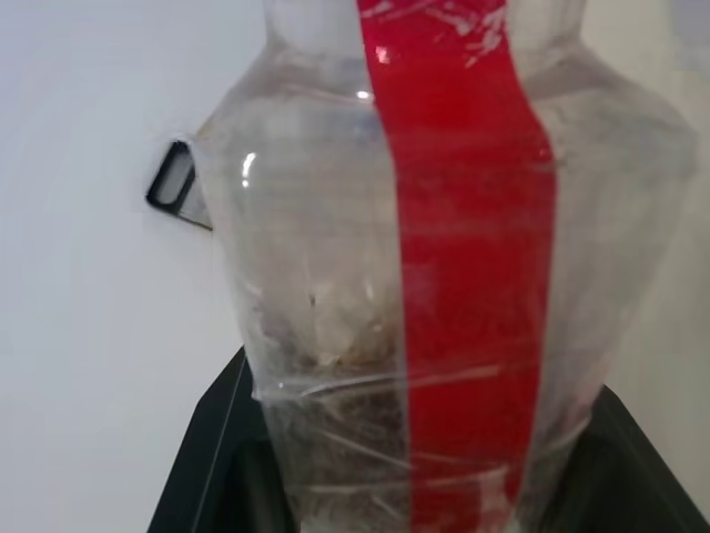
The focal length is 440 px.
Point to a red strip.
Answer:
(455, 243)

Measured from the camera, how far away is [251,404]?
2.70 inches

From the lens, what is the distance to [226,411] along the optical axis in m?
0.070

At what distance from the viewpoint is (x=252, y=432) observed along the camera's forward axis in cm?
6.5
